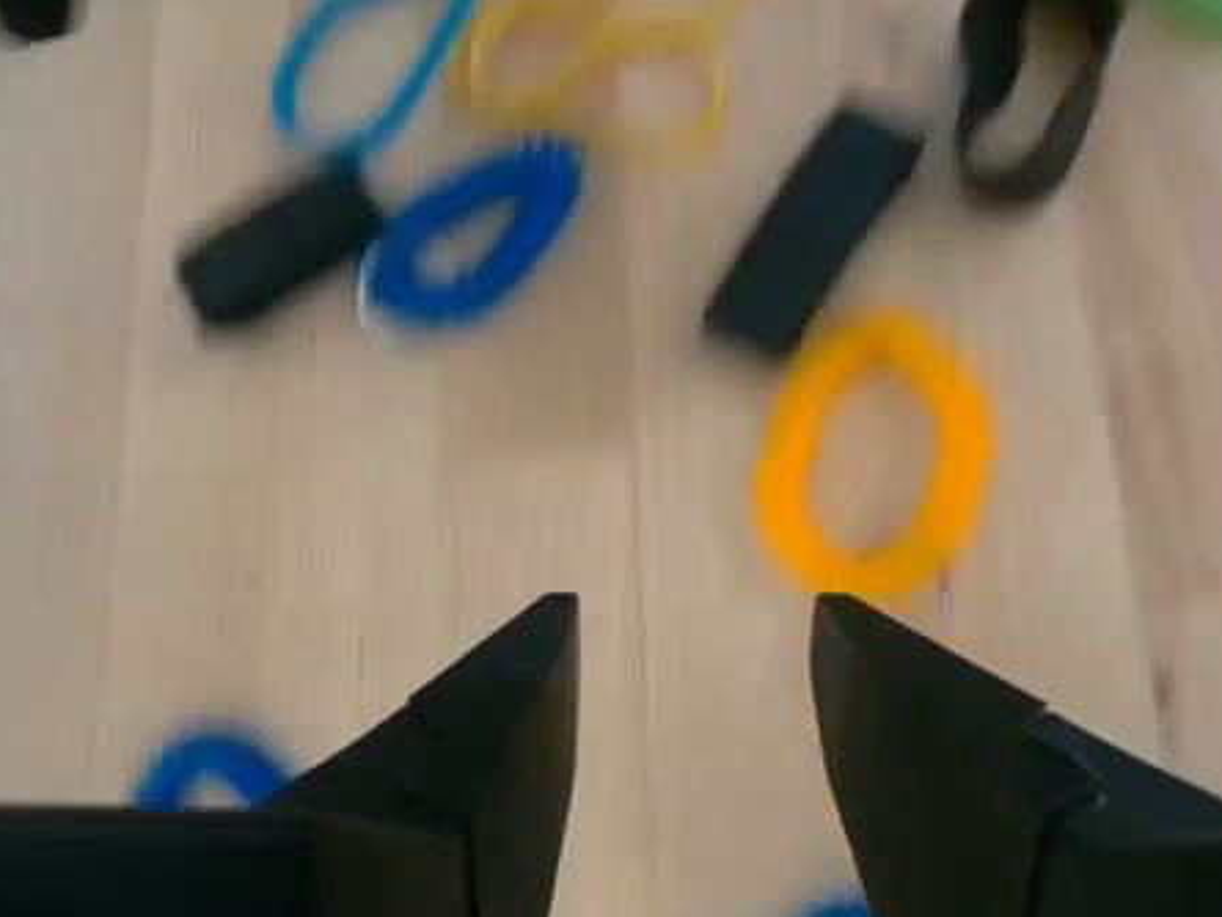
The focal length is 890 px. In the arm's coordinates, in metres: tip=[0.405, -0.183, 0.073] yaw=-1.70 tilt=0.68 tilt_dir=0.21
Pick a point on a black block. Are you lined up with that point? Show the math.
Black block: at (813, 224)
Where the gripper would land, going straight down: (759, 675)
Error right in the picture ≈ 0.018 m
Error up in the picture ≈ 0.089 m
Picture right, in the arm's axes = (cos(yaw), sin(yaw)) = (cos(-1.70), sin(-1.70)) = (-0.129, -0.992)
Picture up, in the arm's axes = (-sin(yaw), cos(yaw)) = (0.992, -0.129)
Move = error right × picture right + error up × picture up = 0.018 × (-0.129, -0.992) + 0.089 × (0.992, -0.129) = (0.086, -0.029) m
Target = tip + move = (0.405, -0.183) + (0.086, -0.029) = (0.491, -0.212) m
Distance to move = √(0.086² + (-0.029)²) = 0.091 m
Lined up (within 0.02 m)? 0.091 ≥ 0.02, so no
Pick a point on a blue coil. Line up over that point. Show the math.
Blue coil: at (472, 235)
Where the gripper would land, going straight down: (759, 675)
Error right in the picture ≈ -0.063 m
Error up in the picture ≈ 0.107 m
Picture right, in the arm's axes = (cos(yaw), sin(yaw)) = (cos(-1.70), sin(-1.70)) = (-0.129, -0.992)
Picture up, in the arm's axes = (-sin(yaw), cos(yaw)) = (0.992, -0.129)
Move = error right × picture right + error up × picture up = -0.063 × (-0.129, -0.992) + 0.107 × (0.992, -0.129) = (0.114, 0.049) m
Target = tip + move = (0.405, -0.183) + (0.114, 0.049) = (0.519, -0.134) m
Distance to move = √(0.114² + 0.049²) = 0.124 m
Lined up already (within 0.02 m)? 0.124 ≥ 0.02, so no
